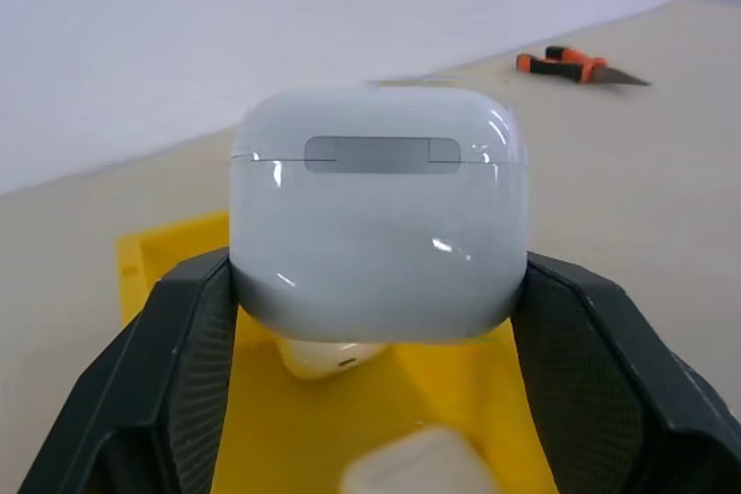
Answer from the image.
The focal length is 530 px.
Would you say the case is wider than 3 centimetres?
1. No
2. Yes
2
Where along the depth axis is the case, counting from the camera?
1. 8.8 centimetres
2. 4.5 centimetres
1
